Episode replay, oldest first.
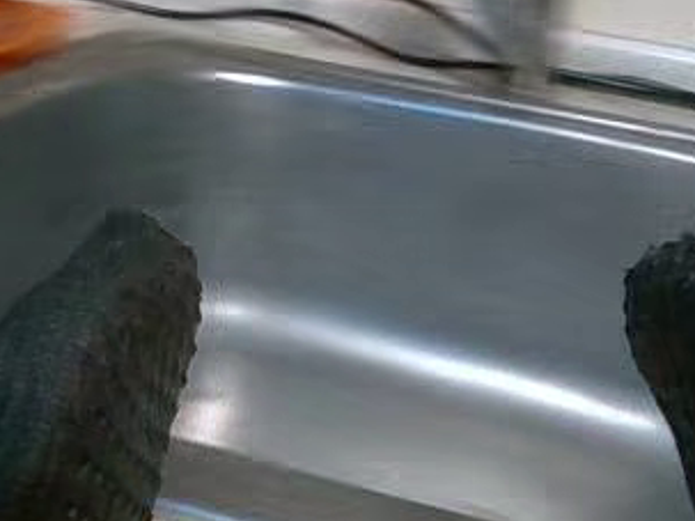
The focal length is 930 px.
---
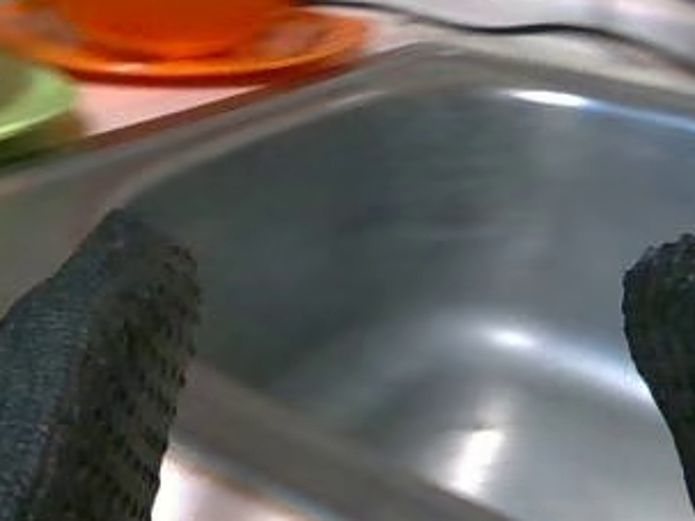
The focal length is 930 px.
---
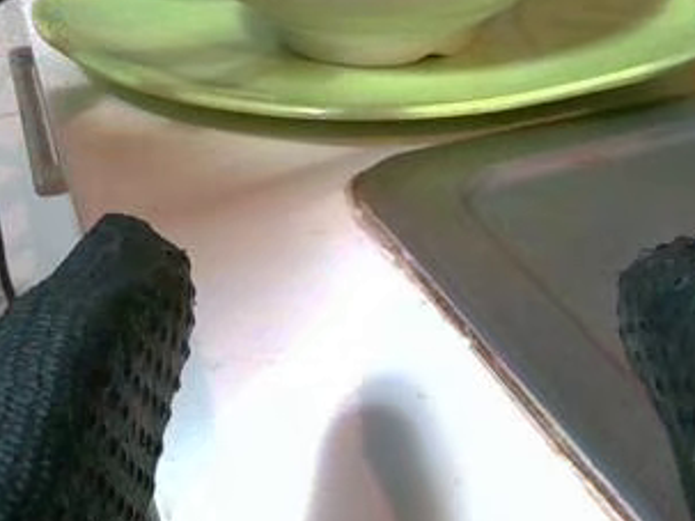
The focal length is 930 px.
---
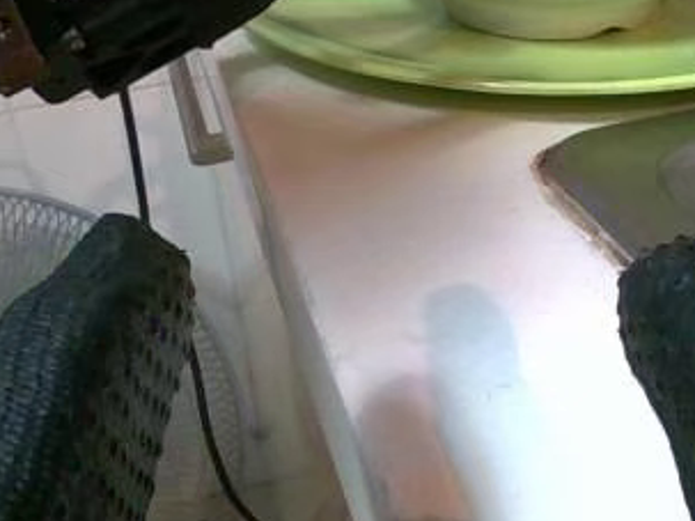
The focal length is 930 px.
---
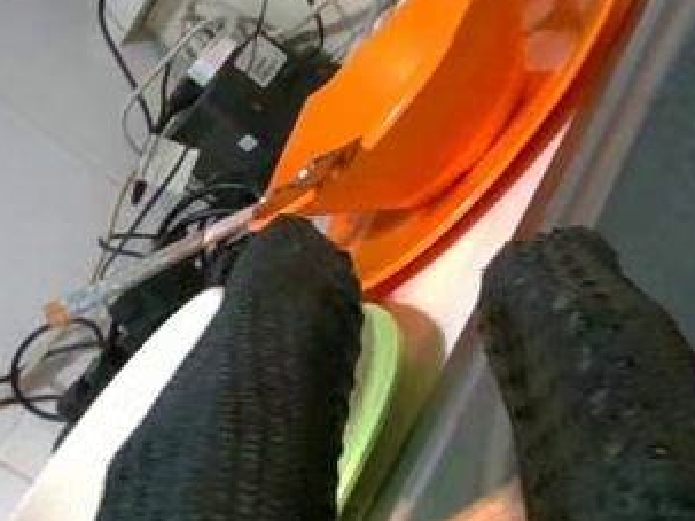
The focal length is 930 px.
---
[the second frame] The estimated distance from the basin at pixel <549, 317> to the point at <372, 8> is 26 centimetres.
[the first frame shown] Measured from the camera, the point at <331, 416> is 54 centimetres away.
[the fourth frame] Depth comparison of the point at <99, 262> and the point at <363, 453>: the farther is the point at <363, 453>.
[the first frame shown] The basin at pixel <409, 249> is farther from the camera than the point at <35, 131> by 10 centimetres.
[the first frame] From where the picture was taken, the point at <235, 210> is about 57 centimetres away.
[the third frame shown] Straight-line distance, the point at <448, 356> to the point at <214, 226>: 7 centimetres.
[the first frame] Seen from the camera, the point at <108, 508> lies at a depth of 7 centimetres.
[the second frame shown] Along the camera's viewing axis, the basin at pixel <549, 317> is 55 centimetres out.
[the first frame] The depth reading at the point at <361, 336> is 58 centimetres.
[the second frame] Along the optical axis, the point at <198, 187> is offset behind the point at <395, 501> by 19 centimetres.
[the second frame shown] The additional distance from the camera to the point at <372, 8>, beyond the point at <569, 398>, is 11 centimetres.
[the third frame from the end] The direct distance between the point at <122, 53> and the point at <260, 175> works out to 9 centimetres.
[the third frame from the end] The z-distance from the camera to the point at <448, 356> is 18 centimetres.
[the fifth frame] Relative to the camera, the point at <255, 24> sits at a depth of 84 centimetres.
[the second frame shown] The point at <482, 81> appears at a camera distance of 52 centimetres.
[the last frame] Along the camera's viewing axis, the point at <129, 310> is 65 centimetres out.
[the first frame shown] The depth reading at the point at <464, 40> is 59 centimetres.
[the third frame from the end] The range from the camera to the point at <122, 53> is 30 centimetres.
